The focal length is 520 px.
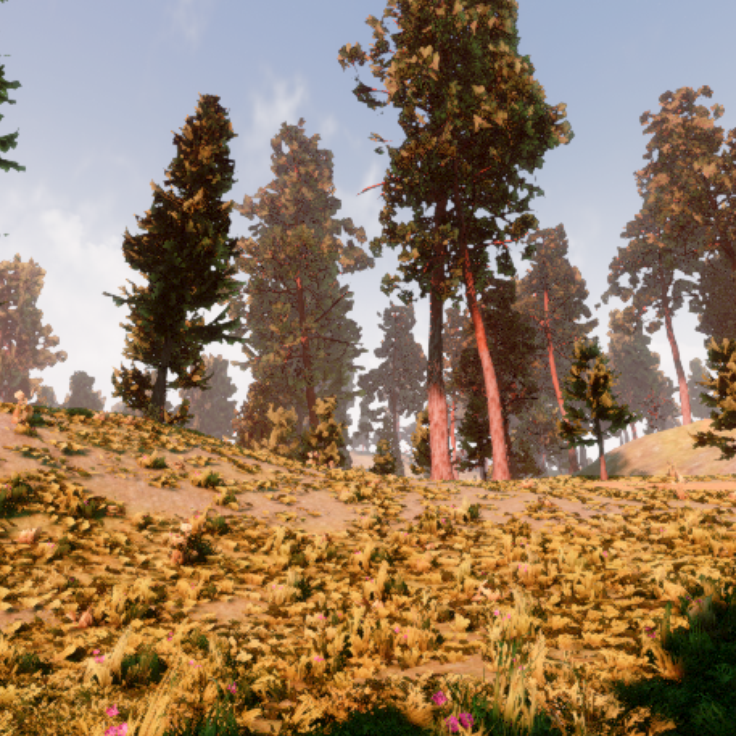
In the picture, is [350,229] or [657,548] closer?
[657,548]

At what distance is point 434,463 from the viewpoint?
29.8 meters

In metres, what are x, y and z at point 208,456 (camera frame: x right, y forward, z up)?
(-4.57, 14.96, -2.54)

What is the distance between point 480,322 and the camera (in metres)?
29.5

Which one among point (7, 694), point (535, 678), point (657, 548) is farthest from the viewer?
point (657, 548)

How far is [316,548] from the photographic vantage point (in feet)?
31.0

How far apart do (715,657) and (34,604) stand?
733 cm

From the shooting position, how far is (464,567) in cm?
770

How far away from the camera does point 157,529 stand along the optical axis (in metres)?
10.1

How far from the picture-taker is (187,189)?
2505 cm

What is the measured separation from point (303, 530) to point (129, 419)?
7.76 m

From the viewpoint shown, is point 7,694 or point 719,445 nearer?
point 7,694

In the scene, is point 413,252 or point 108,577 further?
point 413,252

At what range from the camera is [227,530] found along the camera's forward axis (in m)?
10.5

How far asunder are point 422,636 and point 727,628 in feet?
8.52

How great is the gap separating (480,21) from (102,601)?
126ft

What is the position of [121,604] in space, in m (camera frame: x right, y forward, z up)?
(-2.98, 6.32, -2.87)

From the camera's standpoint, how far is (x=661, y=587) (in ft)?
20.0

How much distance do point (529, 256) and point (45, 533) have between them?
30.8 m

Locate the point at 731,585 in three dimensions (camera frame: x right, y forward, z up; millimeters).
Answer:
(4243, 5853, -2528)

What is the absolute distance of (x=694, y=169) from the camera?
58526 mm

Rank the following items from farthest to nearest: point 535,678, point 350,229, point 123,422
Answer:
point 350,229
point 123,422
point 535,678

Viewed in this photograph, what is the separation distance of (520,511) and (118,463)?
9.84 meters
